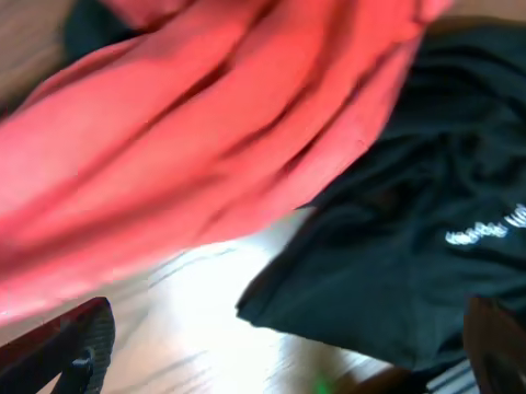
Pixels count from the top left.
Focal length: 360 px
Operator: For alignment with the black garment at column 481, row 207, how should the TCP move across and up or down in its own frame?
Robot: Move 16.1cm right and 5.9cm down.
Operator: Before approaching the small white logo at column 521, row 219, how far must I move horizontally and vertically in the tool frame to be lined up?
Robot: You'd move 19.7cm right and 7.0cm down.
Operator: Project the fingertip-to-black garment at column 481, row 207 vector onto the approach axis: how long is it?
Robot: I'd say 19.1cm.
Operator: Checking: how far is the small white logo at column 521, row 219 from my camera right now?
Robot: Looks like 29.7cm.
